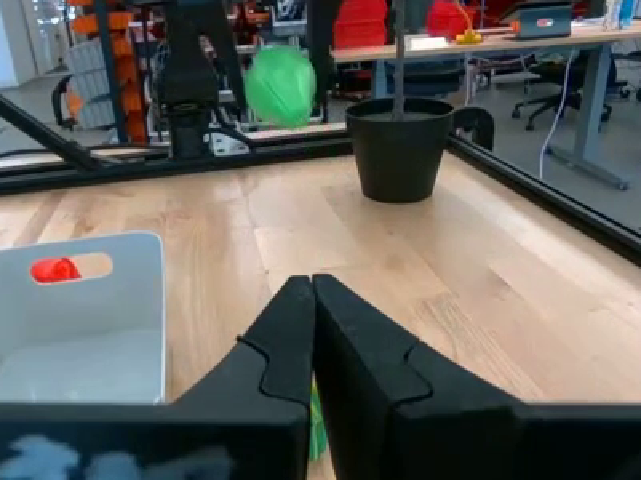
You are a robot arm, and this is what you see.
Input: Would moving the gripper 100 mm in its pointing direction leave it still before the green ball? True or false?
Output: True
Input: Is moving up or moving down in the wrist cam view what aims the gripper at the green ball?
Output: Up from the camera's view.
